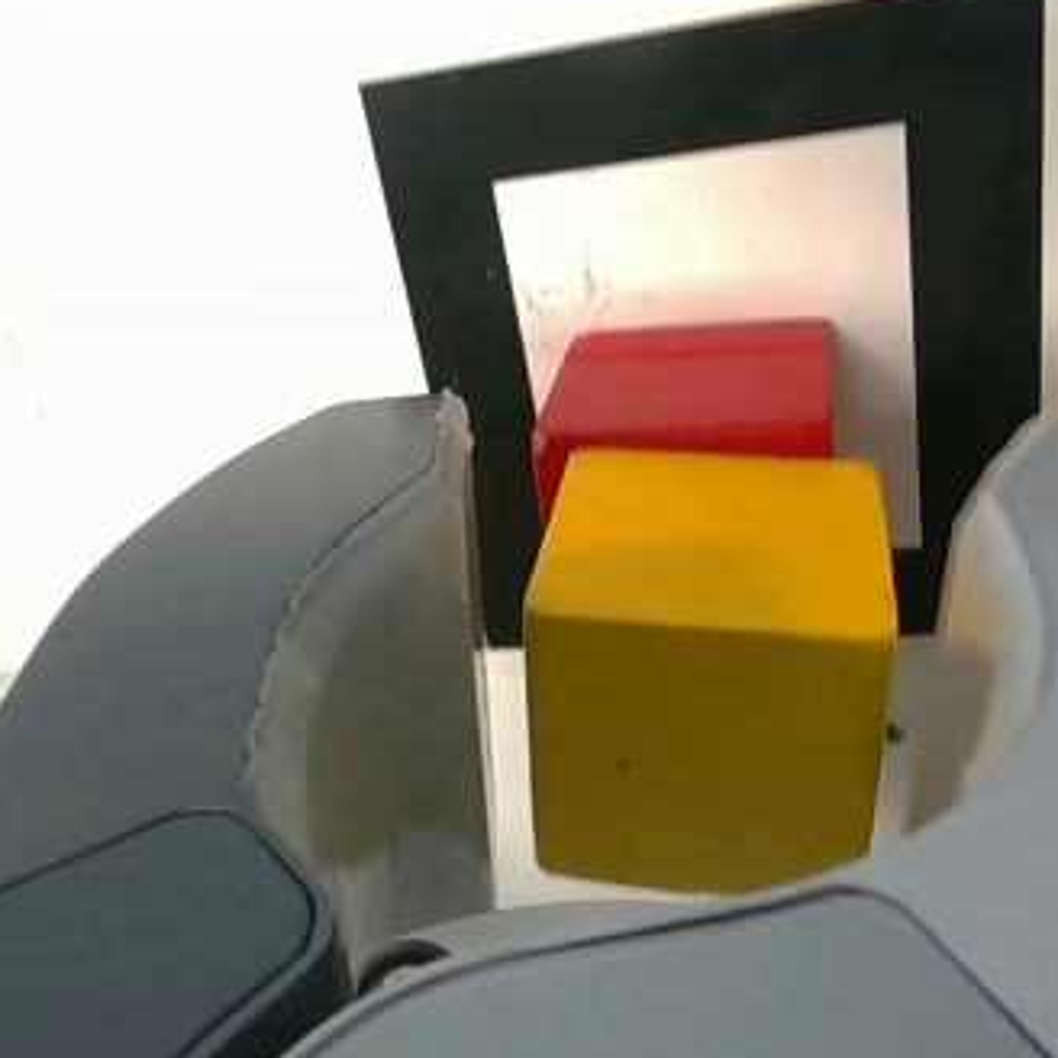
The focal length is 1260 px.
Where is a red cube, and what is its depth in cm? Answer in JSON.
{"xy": [688, 385], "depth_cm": 18.1}
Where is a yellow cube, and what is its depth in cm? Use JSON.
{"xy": [737, 572], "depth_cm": 13.9}
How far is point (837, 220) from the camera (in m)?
0.187
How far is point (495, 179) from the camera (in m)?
0.196
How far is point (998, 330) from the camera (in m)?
0.189
